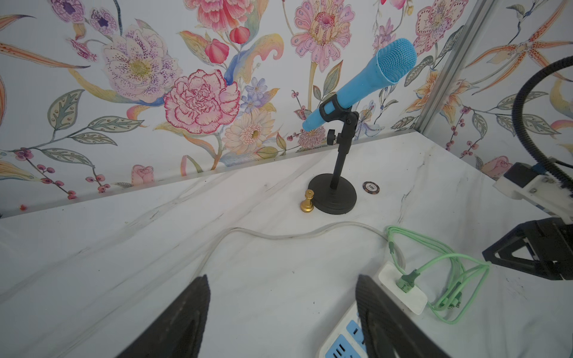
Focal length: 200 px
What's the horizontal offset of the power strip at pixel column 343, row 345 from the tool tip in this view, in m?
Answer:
0.074 meters right to line up with the power strip at pixel column 343, row 345.
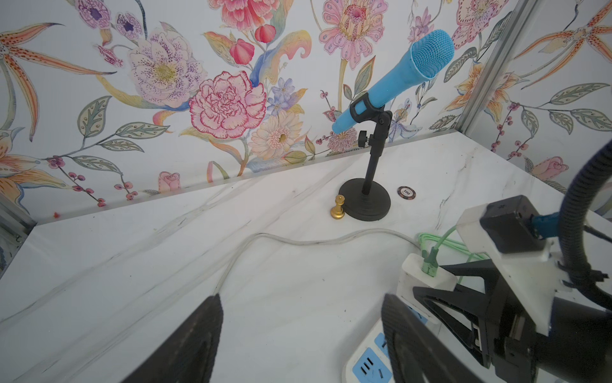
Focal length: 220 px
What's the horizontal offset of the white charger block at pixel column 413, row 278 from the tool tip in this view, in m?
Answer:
0.129 meters right to line up with the white charger block at pixel column 413, row 278.
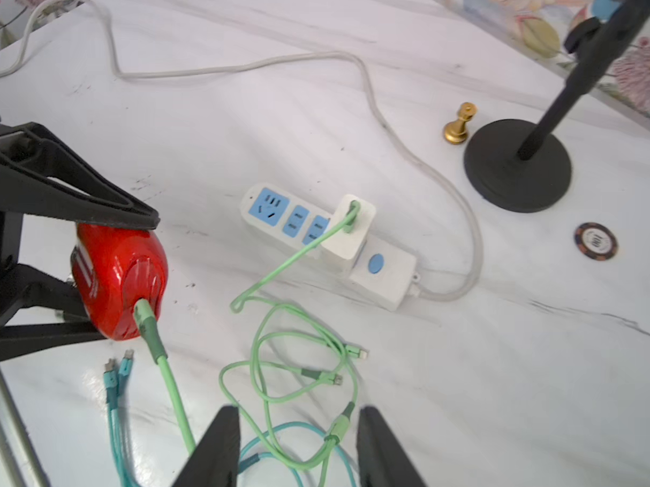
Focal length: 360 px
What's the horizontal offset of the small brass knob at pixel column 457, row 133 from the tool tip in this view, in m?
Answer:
0.186 meters right to line up with the small brass knob at pixel column 457, row 133.
